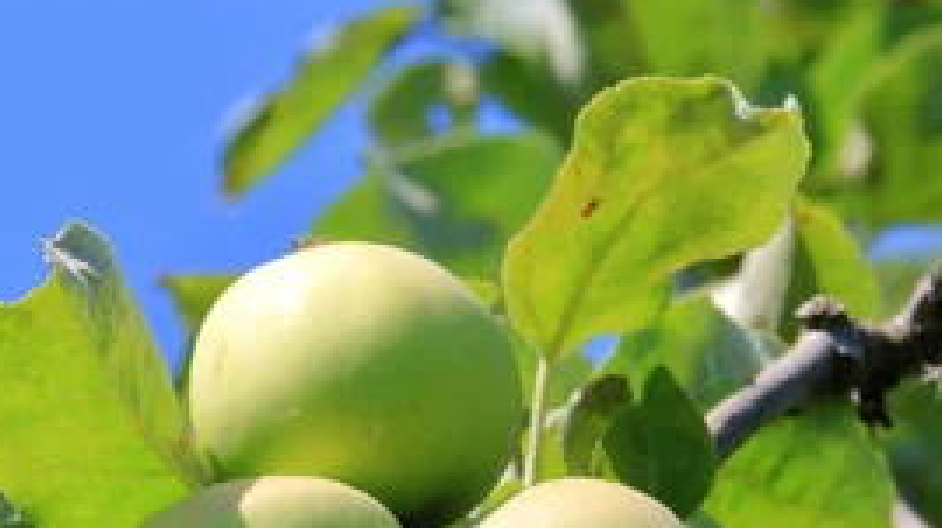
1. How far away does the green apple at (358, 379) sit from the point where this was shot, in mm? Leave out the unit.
733
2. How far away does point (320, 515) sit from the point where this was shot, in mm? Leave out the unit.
708
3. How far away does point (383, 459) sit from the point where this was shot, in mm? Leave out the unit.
737
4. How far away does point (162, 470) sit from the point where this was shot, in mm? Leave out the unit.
763
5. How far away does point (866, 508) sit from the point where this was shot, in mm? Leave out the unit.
840
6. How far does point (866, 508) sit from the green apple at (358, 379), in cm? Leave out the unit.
15.3
